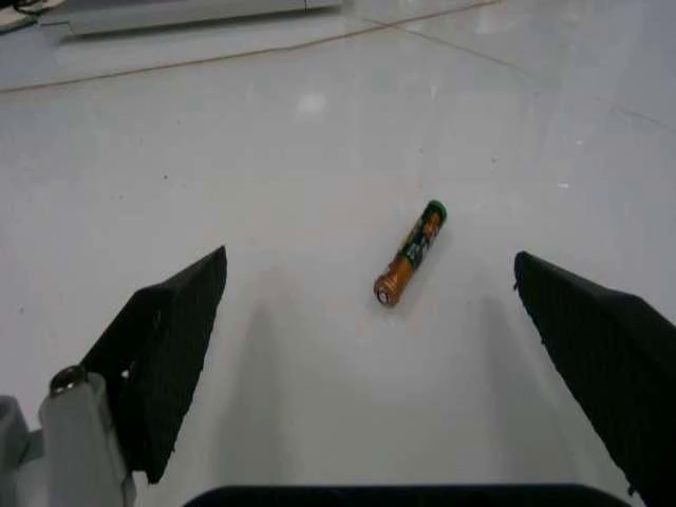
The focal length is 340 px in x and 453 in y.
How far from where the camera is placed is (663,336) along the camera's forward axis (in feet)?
0.24

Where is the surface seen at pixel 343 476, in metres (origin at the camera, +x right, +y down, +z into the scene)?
(0.003, 0.046, 0.095)

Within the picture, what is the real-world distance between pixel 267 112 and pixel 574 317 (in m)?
0.18

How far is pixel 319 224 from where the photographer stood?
0.15 meters

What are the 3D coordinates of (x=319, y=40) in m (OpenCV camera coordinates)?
(-0.012, -0.129, 0.273)

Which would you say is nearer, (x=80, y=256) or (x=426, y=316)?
(x=426, y=316)

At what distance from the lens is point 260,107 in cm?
22.0

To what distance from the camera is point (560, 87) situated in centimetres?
20.0

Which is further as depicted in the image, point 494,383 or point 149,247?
point 149,247

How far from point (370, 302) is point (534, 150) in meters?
0.11

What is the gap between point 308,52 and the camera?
0.26 metres

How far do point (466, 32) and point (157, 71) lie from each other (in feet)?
0.80

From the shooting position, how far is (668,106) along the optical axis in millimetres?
178

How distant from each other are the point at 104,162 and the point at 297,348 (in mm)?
164

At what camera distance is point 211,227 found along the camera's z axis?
0.523 ft

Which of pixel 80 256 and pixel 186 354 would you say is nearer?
pixel 186 354

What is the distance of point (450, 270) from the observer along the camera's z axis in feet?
0.43

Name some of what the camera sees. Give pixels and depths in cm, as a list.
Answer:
- battery [410, 252]: 12.8 cm
